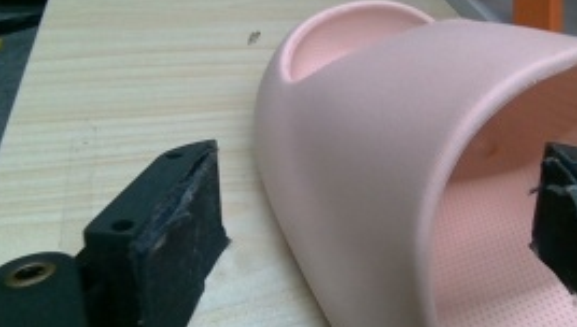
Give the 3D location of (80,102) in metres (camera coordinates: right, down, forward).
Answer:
(-0.091, -0.028, 0.218)

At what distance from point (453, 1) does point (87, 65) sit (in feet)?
0.772

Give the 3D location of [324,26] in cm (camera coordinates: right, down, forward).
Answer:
(1.5, -5.8, 19.6)

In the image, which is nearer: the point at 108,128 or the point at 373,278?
the point at 373,278

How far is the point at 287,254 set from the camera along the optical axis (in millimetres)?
163

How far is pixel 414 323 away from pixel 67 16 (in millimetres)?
261

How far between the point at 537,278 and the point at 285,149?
0.310 feet

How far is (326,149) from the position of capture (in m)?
0.124

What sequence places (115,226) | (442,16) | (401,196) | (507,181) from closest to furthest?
(115,226) → (401,196) → (507,181) → (442,16)

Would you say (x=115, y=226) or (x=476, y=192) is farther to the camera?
(x=476, y=192)

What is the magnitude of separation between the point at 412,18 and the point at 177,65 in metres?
0.119

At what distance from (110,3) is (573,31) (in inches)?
11.39

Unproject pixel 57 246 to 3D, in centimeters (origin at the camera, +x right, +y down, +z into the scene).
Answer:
(-7.5, 2.7, 16.2)

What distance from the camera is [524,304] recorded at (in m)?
0.147

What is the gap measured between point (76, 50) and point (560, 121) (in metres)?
0.227

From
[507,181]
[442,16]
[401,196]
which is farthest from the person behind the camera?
[442,16]

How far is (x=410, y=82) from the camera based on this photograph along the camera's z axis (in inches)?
4.61

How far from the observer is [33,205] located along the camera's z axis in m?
0.175

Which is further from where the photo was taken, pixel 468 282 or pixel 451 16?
pixel 451 16

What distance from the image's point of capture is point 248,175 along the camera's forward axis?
0.189m

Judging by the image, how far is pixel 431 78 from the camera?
0.371 ft

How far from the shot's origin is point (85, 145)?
0.650 ft

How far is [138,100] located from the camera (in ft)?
0.725
